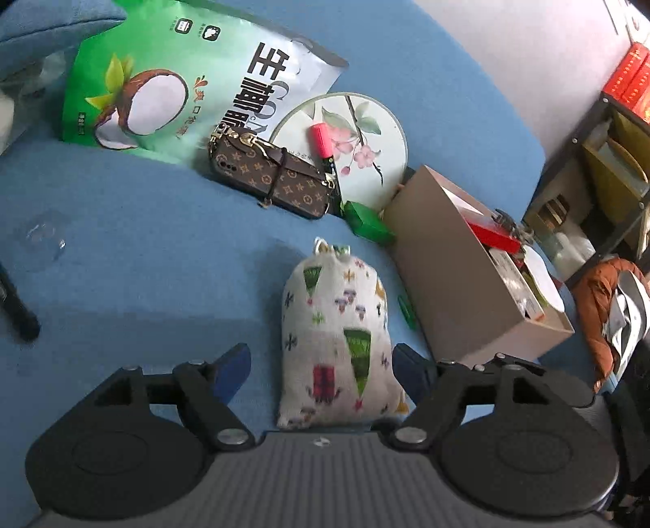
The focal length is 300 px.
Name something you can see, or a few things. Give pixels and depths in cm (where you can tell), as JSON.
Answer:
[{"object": "green snack bag", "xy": [183, 81], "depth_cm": 23.4}, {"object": "small green box", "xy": [368, 226], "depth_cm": 38.6}, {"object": "pink marker", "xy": [323, 142], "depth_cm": 34.1}, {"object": "brown cardboard box", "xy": [455, 276], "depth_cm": 31.5}, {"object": "round floral fan", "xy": [345, 146], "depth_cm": 36.4}, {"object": "black pen", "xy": [16, 309]}]

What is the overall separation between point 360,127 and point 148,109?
25.4cm

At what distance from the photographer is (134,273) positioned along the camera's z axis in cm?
17.8

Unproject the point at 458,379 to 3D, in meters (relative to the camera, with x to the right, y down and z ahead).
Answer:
(0.044, 0.034, 0.084)

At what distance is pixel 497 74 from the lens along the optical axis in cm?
41.6

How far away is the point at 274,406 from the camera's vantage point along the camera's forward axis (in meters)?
0.17

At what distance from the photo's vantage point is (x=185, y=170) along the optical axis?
0.963ft

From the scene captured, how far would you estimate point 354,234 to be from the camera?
394 mm

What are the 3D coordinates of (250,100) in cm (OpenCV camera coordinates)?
(-7.7, -18.7, 28.3)

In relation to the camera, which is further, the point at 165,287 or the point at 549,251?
the point at 549,251

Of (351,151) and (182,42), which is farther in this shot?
(351,151)

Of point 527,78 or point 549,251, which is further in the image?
point 549,251

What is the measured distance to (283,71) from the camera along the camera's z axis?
270 mm

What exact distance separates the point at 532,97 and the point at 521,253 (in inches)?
16.97

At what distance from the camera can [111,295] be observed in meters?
0.16

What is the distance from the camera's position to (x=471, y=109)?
393mm

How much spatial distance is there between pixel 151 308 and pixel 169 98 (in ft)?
0.71

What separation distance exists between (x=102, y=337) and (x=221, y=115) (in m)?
0.26
